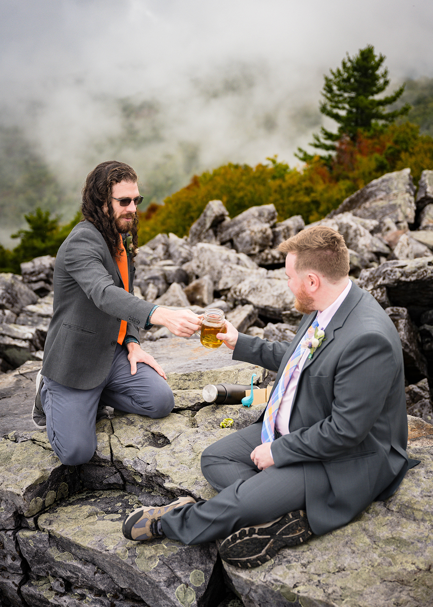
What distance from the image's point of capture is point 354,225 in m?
13.2

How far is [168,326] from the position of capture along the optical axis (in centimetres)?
329

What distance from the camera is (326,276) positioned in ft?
8.43

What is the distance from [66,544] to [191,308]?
6011mm

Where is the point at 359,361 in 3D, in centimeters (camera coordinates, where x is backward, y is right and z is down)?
(-232, 78, 32)

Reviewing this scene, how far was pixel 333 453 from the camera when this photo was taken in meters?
2.40

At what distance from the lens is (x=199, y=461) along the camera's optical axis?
11.4ft

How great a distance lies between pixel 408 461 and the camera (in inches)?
110

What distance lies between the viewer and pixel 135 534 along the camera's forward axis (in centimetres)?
276

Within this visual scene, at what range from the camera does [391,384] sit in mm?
2365

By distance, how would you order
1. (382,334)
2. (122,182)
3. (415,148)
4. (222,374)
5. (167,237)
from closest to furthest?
(382,334)
(122,182)
(222,374)
(167,237)
(415,148)

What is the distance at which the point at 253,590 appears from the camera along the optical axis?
96.3 inches

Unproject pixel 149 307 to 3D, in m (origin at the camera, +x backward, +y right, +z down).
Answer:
(-3.24, -0.51, 0.03)

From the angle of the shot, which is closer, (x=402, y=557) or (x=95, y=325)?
(x=402, y=557)

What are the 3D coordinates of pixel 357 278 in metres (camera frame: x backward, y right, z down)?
(-10.07, 3.33, -0.59)

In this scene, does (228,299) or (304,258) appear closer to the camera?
(304,258)

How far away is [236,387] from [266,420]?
4.70ft

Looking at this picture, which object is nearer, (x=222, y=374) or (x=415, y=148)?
(x=222, y=374)

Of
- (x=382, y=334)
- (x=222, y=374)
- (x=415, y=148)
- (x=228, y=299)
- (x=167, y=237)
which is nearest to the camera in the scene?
(x=382, y=334)

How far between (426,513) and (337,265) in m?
1.63

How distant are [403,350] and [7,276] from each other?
36.2 ft

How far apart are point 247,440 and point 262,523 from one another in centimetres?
63

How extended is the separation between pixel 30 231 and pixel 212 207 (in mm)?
19584
